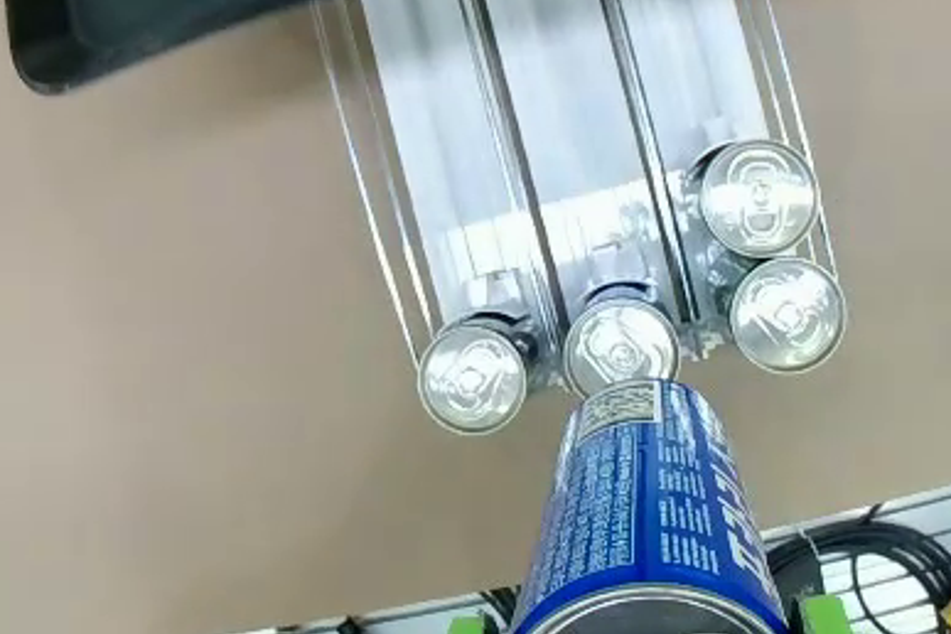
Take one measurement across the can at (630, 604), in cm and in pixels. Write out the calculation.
True size ~ 4.2 cm
Endpoints: (517, 604), (782, 604)
Size in pixels = 782 - 517 = 265 px
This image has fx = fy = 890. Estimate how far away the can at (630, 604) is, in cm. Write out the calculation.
Depth = focal length * true size / size in pixels = 890 * 4.2 / 265 = 14.1 cm
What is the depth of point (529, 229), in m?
0.512
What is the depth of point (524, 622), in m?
0.136
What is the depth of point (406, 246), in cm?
52.4
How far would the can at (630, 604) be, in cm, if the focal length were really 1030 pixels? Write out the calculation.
Depth = focal length * true size / size in pixels = 1030 * 4.2 / 265 = 16.3 cm
